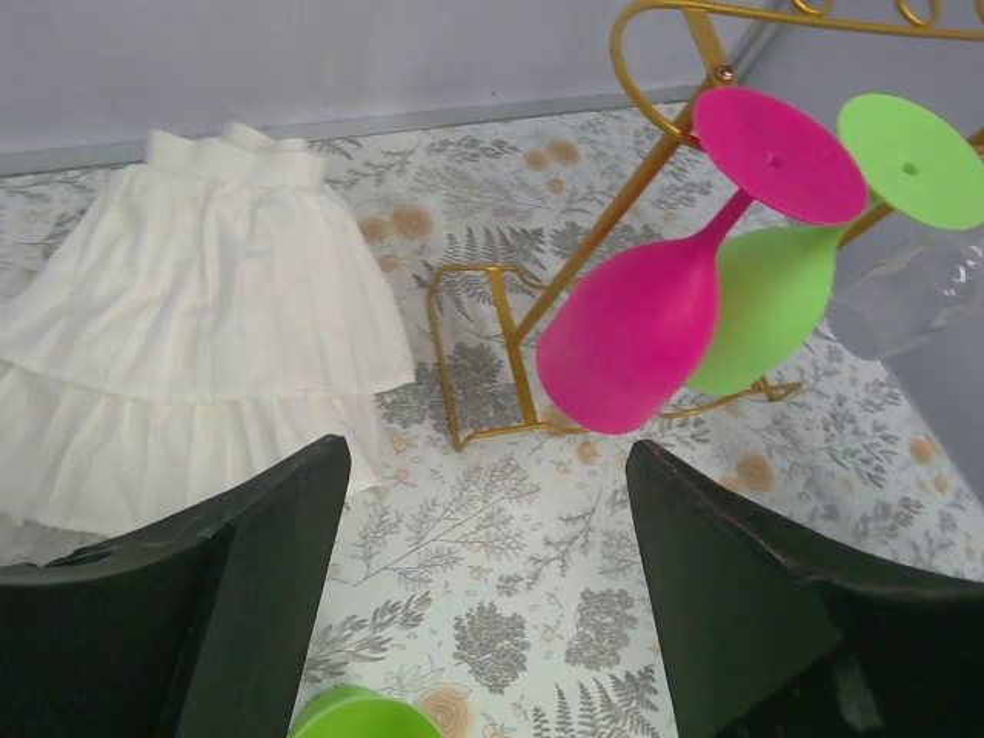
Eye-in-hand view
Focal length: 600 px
the white pleated cloth located at (209, 326) along-axis offset from the fingertips (cm) = 22.5
the rack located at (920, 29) lateral offset from jaws (cm; count right as positive) = 23.2
the white pleated cloth located at (209, 326) left/right of gripper = left
the rack depth (cm) = 31.8
